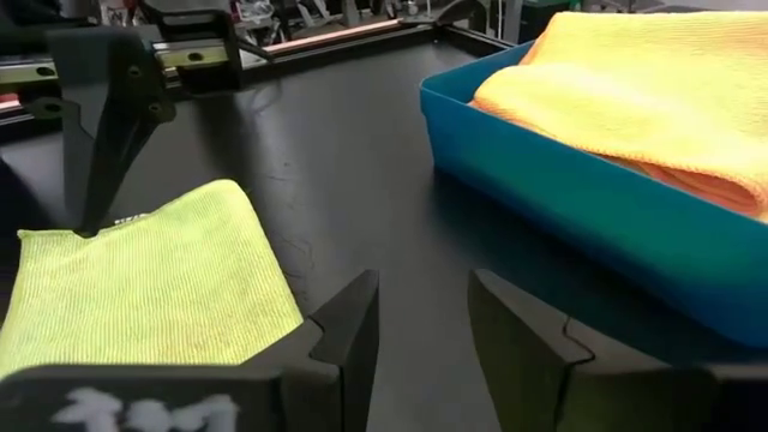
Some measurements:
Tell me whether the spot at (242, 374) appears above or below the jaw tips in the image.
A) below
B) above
A) below
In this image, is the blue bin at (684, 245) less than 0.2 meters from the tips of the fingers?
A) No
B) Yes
B) Yes
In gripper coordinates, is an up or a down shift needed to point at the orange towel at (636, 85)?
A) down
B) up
B) up
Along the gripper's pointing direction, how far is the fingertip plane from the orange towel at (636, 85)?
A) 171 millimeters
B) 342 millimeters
A) 171 millimeters
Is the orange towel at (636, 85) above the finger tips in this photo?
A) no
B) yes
B) yes
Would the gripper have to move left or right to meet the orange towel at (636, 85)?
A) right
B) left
A) right
